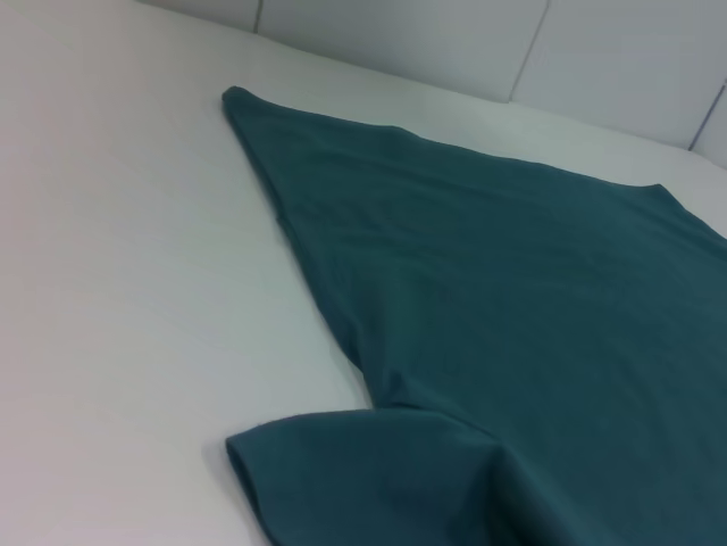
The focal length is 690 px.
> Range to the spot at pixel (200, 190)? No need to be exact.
Somewhere near 45 cm.
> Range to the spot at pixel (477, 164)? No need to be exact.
Somewhere near 70 cm.
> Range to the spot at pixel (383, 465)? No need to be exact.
Somewhere near 27 cm.
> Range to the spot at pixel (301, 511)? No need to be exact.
Somewhere near 24 cm.
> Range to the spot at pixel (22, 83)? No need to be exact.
Somewhere near 52 cm.
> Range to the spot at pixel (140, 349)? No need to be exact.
Somewhere near 29 cm.
